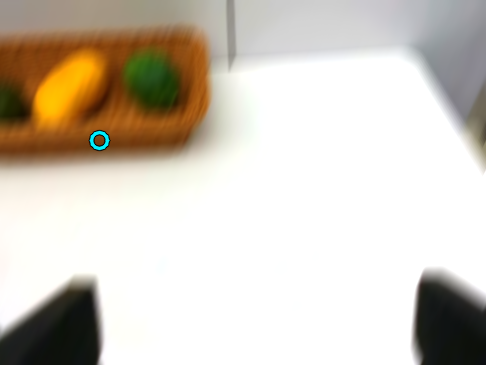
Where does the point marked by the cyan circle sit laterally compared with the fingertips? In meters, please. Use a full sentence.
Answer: Centering the tool tip on the point marked by the cyan circle calls for a sideways translation of 0.162 m left.
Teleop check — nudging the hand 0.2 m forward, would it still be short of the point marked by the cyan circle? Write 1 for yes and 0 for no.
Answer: 1
